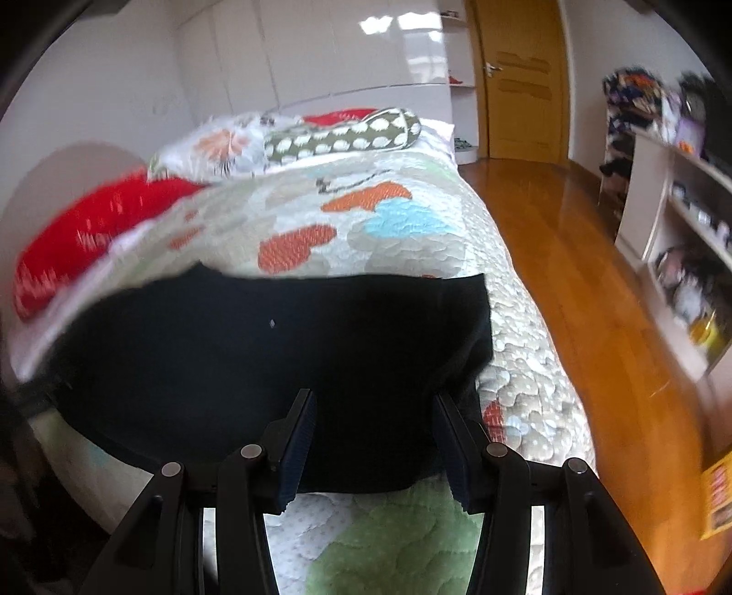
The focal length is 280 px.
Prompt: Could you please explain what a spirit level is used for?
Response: A spirit level is used to check whether a surface is perfectly horizontal or vertical.

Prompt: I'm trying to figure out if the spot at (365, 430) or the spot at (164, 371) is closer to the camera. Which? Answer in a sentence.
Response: Between the spot at (365, 430) and the spot at (164, 371), the one closer to the camera is the spot at (365, 430).

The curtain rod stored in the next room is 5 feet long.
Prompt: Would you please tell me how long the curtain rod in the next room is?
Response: 5 feet

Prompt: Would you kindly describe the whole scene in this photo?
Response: This is a bedroom with a large bed covered in a quilted, colourful spread, with pillows and red cushions on it and a black piece of fabric laid across it. To the right is a glossy wooden floor leading to a door, with cluttered open shelves along the wall. Black gripper fingers are visible at the bottom of the view.

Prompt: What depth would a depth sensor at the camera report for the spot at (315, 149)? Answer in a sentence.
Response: The estimated depth of the spot at (315, 149) from the camera is 60.7 cm.

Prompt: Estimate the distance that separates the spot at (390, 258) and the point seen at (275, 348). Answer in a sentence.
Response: Going straight from the spot at (390, 258) to the point seen at (275, 348) covers 13.3 cm.

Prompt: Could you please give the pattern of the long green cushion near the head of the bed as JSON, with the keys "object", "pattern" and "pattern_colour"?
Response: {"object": "long green cushion", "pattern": "rows of rounded spots", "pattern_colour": "white"}

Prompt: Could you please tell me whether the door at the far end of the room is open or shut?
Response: The door at the far end of the room is shut.

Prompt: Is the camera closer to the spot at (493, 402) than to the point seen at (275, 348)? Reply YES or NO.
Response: YES.

